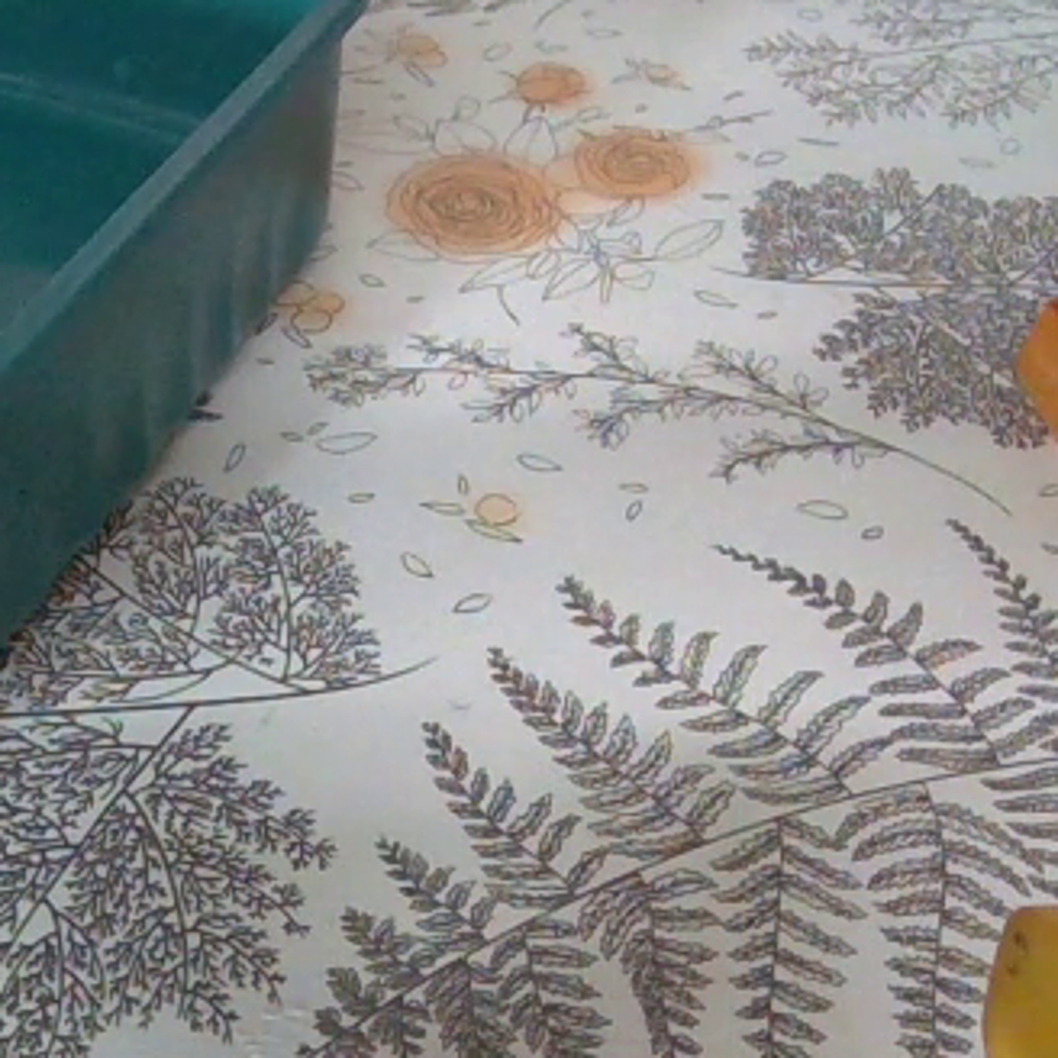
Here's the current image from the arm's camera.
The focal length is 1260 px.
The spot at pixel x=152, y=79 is 1.6 cm above the work surface.
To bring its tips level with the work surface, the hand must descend 7.8 cm.
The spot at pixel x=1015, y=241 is 0.0 cm above the work surface.
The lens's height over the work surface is 17.2 cm.
